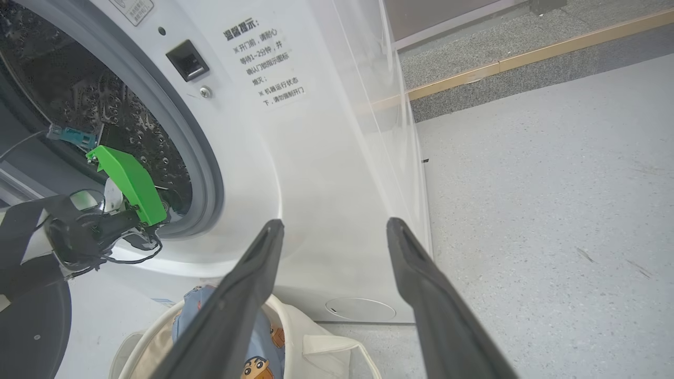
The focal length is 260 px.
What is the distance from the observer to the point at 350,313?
43.3cm

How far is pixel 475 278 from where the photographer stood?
46.6cm

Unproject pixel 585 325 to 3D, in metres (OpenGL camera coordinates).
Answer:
(0.366, -0.200, -0.359)

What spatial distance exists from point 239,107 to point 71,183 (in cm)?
35.2

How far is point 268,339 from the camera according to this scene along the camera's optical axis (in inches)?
14.18

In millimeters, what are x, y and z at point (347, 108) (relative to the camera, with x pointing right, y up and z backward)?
(8, 52, -167)

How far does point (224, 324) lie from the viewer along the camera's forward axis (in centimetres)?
6.3

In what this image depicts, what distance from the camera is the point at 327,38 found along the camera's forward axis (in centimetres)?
14.4

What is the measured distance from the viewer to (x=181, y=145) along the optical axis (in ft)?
0.766

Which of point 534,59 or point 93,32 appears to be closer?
point 93,32

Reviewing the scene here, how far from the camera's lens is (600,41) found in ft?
2.088

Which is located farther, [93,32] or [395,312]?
[395,312]

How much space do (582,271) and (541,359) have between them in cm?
16.2

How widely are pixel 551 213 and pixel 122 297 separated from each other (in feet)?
4.370

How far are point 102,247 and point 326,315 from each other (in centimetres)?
34.4

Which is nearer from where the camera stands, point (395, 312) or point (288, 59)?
point (288, 59)

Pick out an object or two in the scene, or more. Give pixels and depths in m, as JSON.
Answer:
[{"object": "washing machine", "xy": [327, 158], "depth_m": 0.198}]

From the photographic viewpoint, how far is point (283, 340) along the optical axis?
1.302ft
